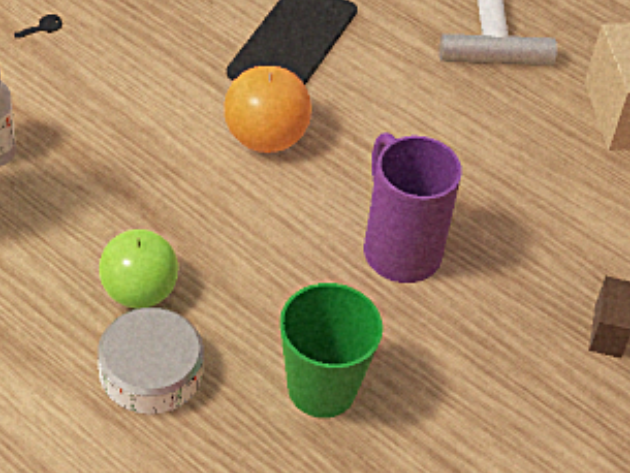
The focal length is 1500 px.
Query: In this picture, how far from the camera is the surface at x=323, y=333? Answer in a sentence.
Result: Seen from the camera, the surface at x=323, y=333 lies at a depth of 1.22 m.
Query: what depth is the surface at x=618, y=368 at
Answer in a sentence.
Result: Seen from the camera, the surface at x=618, y=368 lies at a depth of 1.27 m.
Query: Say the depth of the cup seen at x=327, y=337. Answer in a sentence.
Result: Measured from the camera, the cup seen at x=327, y=337 is 1.23 m away.
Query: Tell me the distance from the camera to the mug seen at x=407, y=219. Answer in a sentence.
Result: Seen from the camera, the mug seen at x=407, y=219 lies at a depth of 1.24 m.
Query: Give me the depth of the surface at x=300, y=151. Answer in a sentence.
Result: The range from the camera to the surface at x=300, y=151 is 1.39 m.
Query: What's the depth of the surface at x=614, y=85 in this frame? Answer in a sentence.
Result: Relative to the camera, the surface at x=614, y=85 sits at a depth of 1.39 m.
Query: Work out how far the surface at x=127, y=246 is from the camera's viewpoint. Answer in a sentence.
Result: The camera is separated from the surface at x=127, y=246 by 1.23 m.
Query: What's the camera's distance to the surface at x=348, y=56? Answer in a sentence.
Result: In camera coordinates, the surface at x=348, y=56 has a depth of 1.48 m.
